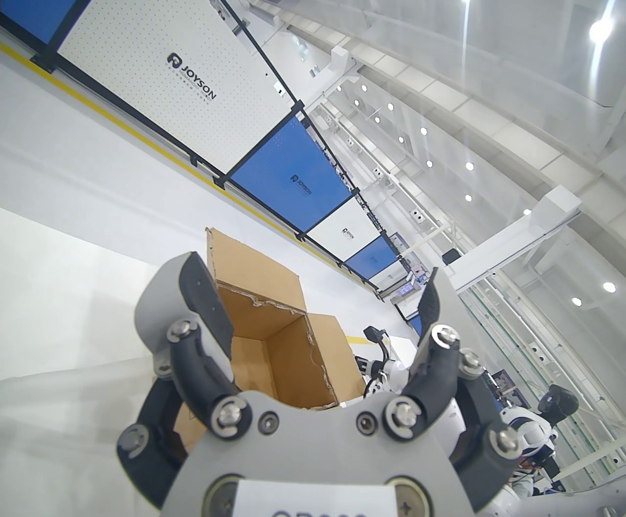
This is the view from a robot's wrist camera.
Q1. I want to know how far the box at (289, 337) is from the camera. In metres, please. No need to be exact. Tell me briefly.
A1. Roughly 0.6 m from the viewpoint.

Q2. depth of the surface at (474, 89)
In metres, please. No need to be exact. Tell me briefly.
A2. That's 6.7 m.

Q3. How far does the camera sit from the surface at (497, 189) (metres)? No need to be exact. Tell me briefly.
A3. It's 7.3 m away.

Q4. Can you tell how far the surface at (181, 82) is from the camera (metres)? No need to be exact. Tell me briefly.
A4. About 1.7 m from the camera.

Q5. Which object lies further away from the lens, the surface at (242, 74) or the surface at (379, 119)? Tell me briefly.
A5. The surface at (379, 119) is the more distant one.

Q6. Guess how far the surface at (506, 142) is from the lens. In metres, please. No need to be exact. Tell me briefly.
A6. The depth is 6.2 m.

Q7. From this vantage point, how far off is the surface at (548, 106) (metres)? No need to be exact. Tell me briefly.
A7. Looks like 5.2 m.

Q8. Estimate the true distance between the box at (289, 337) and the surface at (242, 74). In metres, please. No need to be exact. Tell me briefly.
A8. That's roughly 2.1 m.

